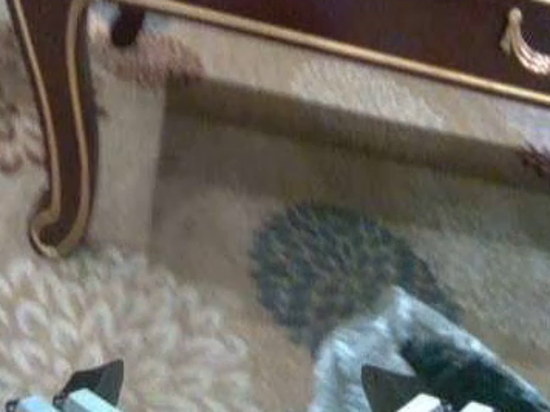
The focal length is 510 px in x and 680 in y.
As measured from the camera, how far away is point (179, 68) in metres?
1.258

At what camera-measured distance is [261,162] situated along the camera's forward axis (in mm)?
1044

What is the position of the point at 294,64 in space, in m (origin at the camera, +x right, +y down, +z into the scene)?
(0.051, -0.318, 1.499)

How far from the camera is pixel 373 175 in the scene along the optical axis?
1138mm

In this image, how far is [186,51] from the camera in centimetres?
134.3

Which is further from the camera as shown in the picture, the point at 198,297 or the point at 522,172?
the point at 522,172

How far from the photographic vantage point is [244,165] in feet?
3.347

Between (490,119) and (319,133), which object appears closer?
(319,133)

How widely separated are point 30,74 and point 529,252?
977mm

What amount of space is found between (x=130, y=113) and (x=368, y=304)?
1.873 ft

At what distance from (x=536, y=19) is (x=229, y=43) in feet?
3.141

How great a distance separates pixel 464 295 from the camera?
92.2 cm

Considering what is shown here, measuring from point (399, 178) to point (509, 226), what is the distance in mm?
240

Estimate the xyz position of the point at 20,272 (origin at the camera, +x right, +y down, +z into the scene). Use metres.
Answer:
(-0.360, 0.070, 0.667)

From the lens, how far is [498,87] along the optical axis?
685 mm

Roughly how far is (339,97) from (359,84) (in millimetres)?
145

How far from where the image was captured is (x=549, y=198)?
4.249 ft

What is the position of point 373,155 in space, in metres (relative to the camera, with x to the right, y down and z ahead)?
(0.225, -0.091, 1.210)

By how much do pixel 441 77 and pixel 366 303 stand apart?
0.995ft

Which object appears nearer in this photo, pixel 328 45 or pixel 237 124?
pixel 328 45

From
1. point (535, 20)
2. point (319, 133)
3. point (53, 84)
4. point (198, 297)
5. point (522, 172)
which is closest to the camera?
point (53, 84)

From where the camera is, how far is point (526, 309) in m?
0.945

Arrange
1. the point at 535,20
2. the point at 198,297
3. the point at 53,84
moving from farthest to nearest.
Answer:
the point at 198,297 > the point at 535,20 > the point at 53,84
